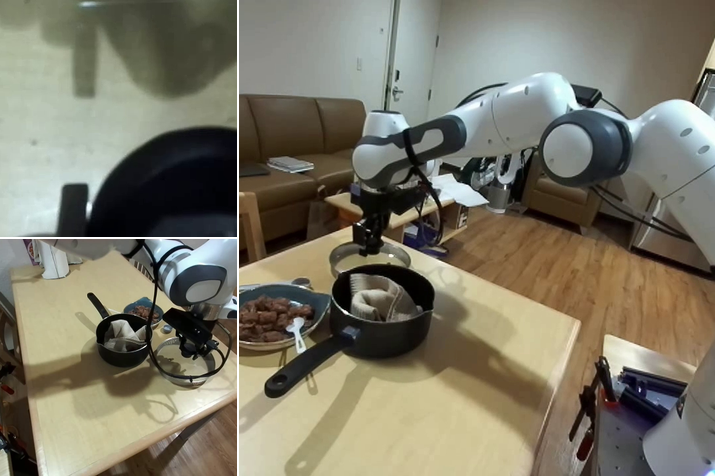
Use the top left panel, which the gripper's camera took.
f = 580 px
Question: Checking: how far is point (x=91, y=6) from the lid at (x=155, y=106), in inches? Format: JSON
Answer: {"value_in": 1.6}

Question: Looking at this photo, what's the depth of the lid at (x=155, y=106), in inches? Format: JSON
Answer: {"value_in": 8.2}

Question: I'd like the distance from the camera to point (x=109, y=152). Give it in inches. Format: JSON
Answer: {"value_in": 8.4}

